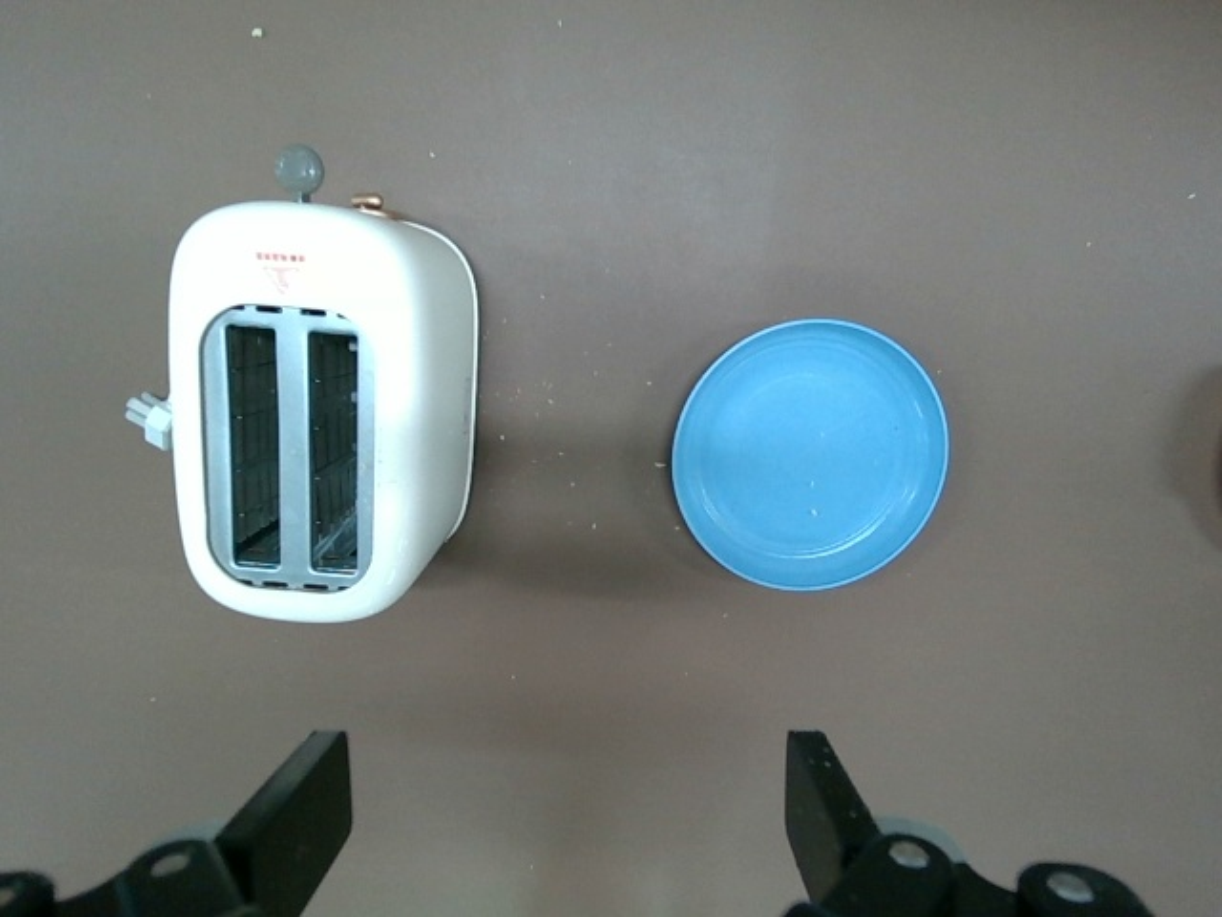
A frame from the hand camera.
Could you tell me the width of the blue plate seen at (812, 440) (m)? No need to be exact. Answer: Looks like 0.20 m.
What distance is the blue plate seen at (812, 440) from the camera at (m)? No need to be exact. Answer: It's roughly 0.54 m from the lens.
